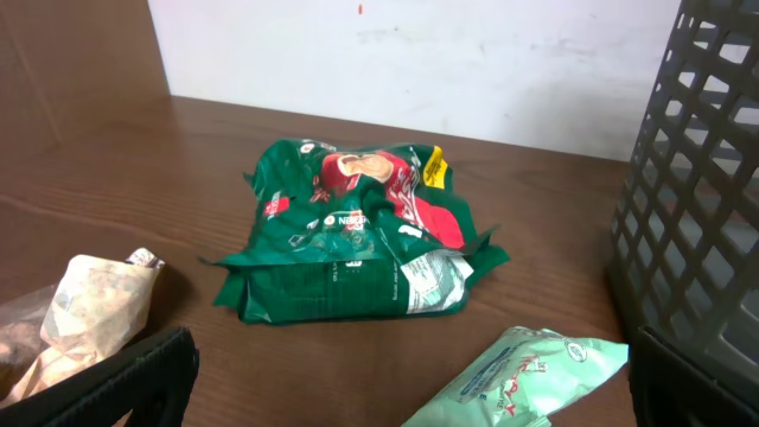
For someone facing the lens head-on, which arm, right or left, could reach the pale green packet located at (539, 369) without crossing their body? left
Of left or right, which half of the picture contains the pale green packet located at (539, 369)? right
